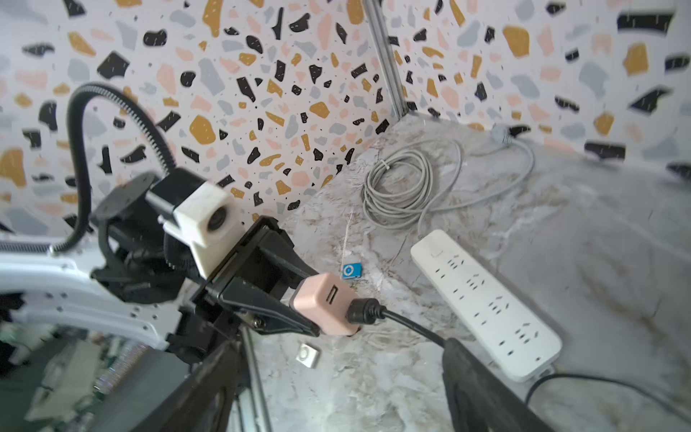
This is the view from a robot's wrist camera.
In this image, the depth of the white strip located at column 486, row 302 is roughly 0.355 meters.
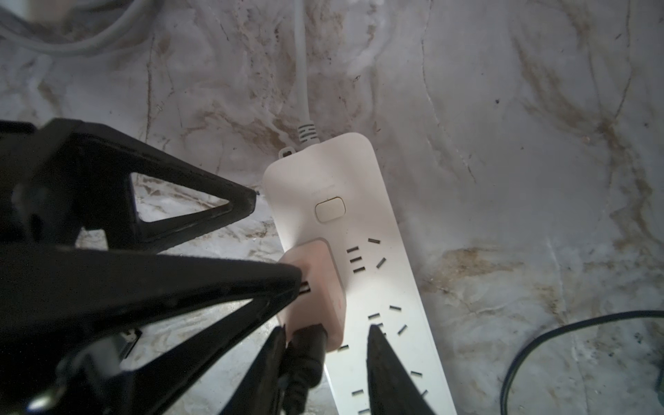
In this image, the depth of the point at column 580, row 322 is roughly 0.166 meters.
